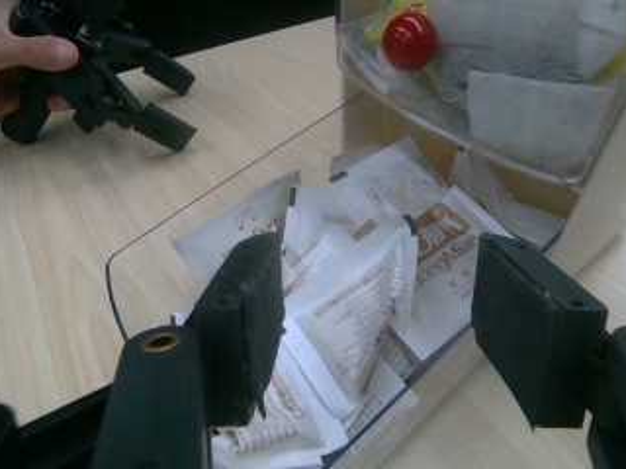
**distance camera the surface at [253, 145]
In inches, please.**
13.3 inches, roughly.

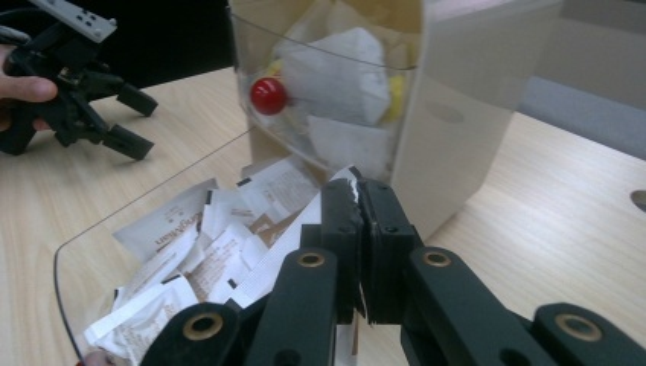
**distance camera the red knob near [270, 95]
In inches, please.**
5.9 inches, roughly.

